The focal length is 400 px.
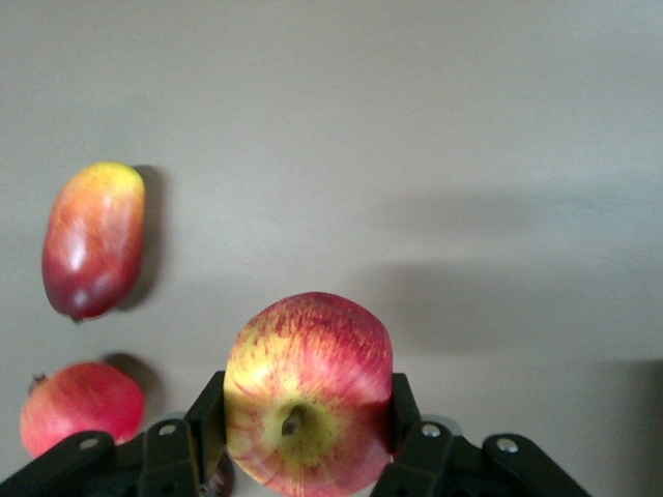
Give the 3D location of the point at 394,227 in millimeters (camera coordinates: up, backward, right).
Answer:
(20, -308, 45)

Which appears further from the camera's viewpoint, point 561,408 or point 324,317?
point 561,408

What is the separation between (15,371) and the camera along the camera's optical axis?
0.347 meters

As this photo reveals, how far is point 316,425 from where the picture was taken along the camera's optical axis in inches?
5.13

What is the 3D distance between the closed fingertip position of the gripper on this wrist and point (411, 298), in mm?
165

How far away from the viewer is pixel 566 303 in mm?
301

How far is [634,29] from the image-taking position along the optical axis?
0.282 m

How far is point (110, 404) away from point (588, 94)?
414 mm

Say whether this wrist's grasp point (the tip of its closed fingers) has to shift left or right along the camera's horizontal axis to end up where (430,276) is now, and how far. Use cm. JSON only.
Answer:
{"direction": "right", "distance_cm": 8.4}

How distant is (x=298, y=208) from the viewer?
1.027ft

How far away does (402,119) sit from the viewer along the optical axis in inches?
11.87

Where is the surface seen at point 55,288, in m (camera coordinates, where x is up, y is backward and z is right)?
(-0.025, -0.283, -0.199)

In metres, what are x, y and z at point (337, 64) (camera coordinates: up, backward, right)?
(0.143, -0.303, 0.002)

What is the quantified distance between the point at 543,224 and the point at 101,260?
0.321m

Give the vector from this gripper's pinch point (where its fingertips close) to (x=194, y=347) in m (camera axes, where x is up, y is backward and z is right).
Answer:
(-0.016, -0.166, -0.106)

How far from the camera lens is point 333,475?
130 millimetres

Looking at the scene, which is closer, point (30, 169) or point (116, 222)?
point (116, 222)

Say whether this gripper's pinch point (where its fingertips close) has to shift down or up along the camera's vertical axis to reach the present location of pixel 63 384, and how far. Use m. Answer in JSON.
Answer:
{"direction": "down", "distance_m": 0.033}

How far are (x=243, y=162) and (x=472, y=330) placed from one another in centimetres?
22.1

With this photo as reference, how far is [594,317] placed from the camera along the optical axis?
30.0 centimetres

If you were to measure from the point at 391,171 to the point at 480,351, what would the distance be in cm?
15.5

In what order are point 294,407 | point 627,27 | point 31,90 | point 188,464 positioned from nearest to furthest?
point 188,464 < point 294,407 < point 627,27 < point 31,90

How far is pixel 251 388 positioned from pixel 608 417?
306 mm

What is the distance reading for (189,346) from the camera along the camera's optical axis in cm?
33.1

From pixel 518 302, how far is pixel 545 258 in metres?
0.039

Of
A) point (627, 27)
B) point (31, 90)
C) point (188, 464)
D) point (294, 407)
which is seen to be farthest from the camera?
point (31, 90)

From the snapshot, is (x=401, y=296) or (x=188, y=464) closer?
(x=188, y=464)
